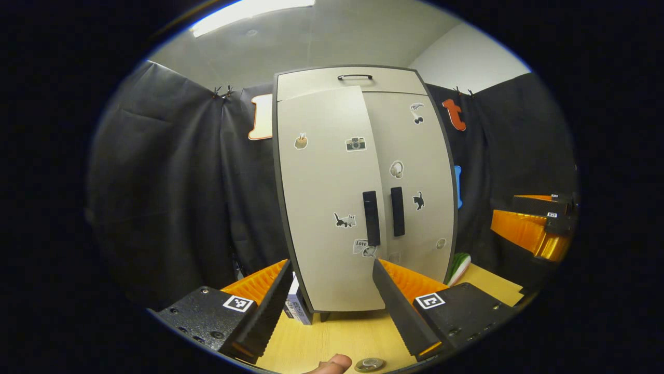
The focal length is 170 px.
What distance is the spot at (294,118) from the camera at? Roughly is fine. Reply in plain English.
Relative to the camera, the spot at (294,118) sits at a depth of 40 cm.
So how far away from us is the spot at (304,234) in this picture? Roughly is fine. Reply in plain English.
Looking through the camera, the spot at (304,234) is about 41 cm away.
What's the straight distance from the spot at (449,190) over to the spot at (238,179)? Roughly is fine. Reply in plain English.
The spot at (449,190) and the spot at (238,179) are 90 cm apart.
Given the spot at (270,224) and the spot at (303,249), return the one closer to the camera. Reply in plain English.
The spot at (270,224) and the spot at (303,249) differ in depth, and the closer of them is the spot at (303,249).
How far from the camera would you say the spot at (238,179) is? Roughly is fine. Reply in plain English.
The distance between the camera and the spot at (238,179) comes out to 76 cm.
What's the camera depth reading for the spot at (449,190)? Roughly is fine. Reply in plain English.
Along the camera's viewing axis, the spot at (449,190) is 40 cm out.
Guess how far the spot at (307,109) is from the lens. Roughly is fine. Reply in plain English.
The depth at the spot at (307,109) is 39 cm.
